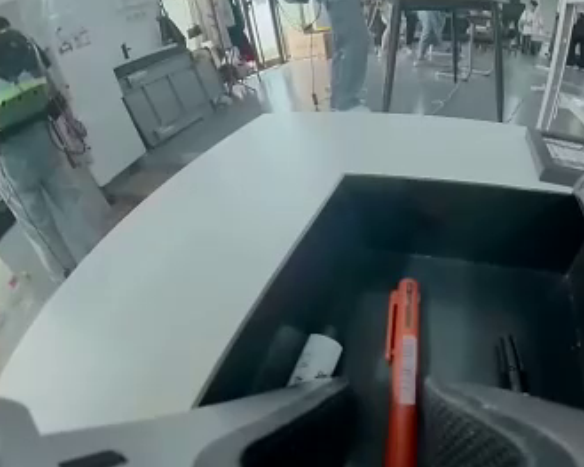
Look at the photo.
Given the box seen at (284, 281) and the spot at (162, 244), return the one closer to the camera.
The box seen at (284, 281).

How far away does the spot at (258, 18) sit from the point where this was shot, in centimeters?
361.6 centimeters.

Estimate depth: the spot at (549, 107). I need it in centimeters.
61.7 centimeters.

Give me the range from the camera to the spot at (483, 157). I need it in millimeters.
220 millimeters.

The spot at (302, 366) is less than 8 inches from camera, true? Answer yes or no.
Yes.

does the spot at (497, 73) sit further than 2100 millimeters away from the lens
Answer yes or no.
No.

